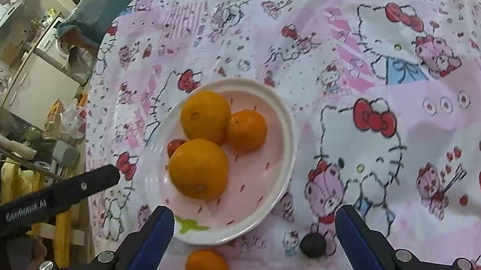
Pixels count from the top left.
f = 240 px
- the large orange at (199, 168) width estimate: 6.3 cm
- the large orange at (199, 168) camera range: 22.1 cm
- d(the large orange at (199, 168), the pink plate at (260, 175)): 6.4 cm
